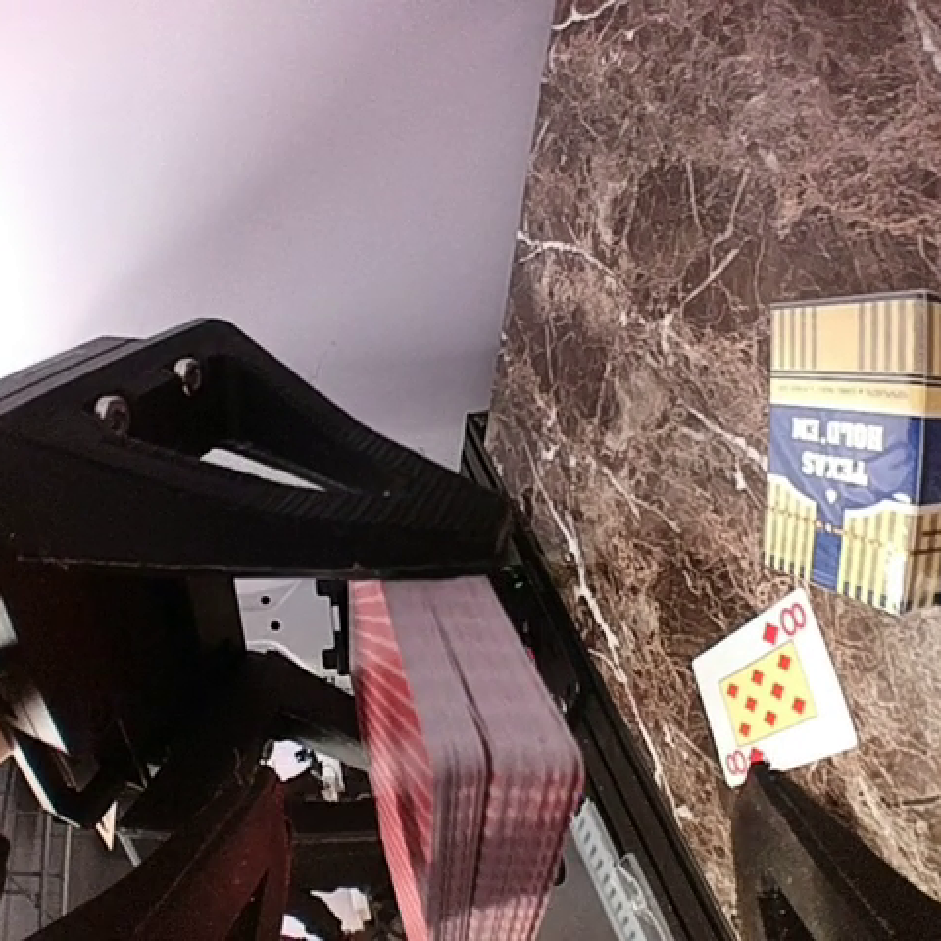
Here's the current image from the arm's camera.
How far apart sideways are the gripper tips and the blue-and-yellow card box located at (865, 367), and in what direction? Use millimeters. 102mm to the right, roughly.
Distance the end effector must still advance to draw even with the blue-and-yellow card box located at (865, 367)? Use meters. Roughly 0.108m.
